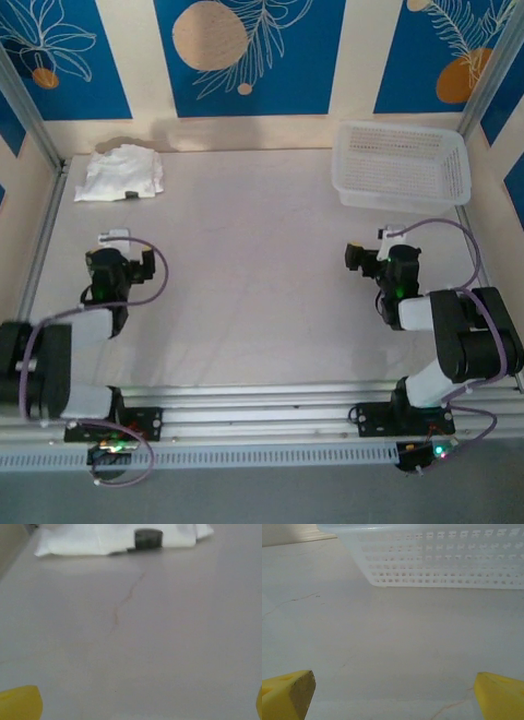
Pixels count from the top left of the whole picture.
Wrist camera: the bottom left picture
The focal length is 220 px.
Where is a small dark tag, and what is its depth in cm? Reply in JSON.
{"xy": [149, 538], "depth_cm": 28.1}
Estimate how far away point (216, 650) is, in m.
0.200
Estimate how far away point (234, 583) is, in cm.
25.0
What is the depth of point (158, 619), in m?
0.231
